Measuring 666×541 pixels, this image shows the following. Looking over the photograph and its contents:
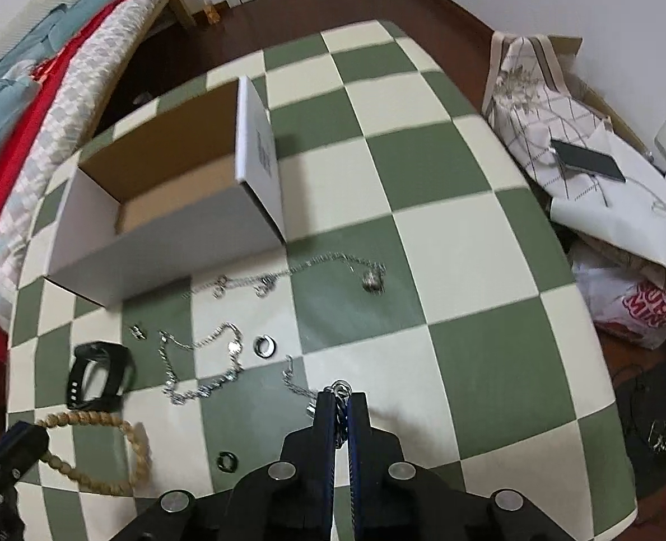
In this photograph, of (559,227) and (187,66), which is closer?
(559,227)

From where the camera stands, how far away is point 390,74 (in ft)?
0.986

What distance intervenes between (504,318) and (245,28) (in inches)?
73.77

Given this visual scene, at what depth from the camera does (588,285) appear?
508 millimetres

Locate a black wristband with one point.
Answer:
[99,376]

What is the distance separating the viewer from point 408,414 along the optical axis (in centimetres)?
17.4

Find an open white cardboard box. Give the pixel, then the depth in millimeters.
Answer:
(163, 247), 208 millimeters

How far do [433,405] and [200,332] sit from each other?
15.9 centimetres

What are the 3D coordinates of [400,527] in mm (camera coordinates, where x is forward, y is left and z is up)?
(55, -14, -51)

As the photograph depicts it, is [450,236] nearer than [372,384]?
No

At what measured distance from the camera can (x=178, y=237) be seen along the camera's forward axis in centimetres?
20.3

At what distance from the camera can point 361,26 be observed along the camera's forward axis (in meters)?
0.363

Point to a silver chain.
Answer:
(298, 387)

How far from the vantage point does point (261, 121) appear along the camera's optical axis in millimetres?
239

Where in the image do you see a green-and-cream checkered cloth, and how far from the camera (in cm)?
(483,292), 19.5 cm

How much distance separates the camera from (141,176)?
285 millimetres

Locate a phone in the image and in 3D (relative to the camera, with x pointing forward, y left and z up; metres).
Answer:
(586,160), at (0.482, -0.455, 0.218)

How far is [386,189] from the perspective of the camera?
24.0 centimetres

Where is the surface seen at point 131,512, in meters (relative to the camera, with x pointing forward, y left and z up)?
(0.176, 0.153, -0.172)

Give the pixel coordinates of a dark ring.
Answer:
(227, 461)

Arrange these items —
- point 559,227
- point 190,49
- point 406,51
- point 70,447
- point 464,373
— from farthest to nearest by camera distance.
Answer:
point 190,49
point 559,227
point 406,51
point 70,447
point 464,373

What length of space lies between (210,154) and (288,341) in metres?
0.189

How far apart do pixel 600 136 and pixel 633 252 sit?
0.303 m
